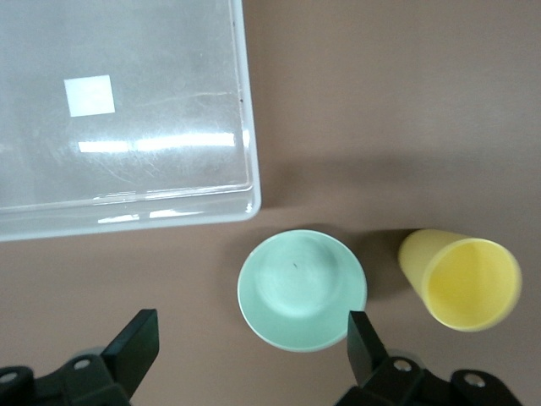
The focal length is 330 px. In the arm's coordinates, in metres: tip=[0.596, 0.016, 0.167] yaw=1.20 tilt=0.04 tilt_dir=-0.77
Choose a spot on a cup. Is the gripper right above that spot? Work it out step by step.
Cup: pixel (467, 279)
Spot straight below the gripper: (265, 249)
Gap right in the picture ≈ 0.194 m
Gap up in the picture ≈ -0.029 m
Picture right, in the arm's axes = (cos(yaw), sin(yaw)) = (cos(1.20), sin(1.20)) = (0.362, 0.932)
Picture up, in the arm's axes = (-sin(yaw), cos(yaw)) = (-0.932, 0.362)
Move = gap right × picture right + gap up × picture up = 0.194 × (0.362, 0.932) + (-0.029) × (-0.932, 0.362) = (0.097, 0.170) m
Target = tip + move = (0.596, 0.016) + (0.097, 0.170) = (0.693, 0.186) m
Distance to move = √(0.097² + 0.170²) = 0.196 m
Lined up (within 0.02 m)? 0.196 ≥ 0.02, so no
